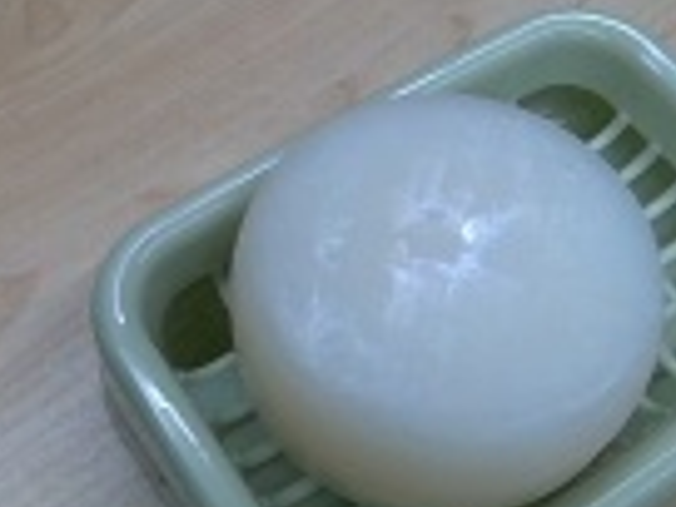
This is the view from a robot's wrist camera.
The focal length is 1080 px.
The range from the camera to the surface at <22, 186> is 223 mm.
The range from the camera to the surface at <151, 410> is 168 mm.
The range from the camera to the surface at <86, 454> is 196 mm.
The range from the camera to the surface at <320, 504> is 172 mm.
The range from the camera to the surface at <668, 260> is 206 mm.
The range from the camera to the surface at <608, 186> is 170 mm.
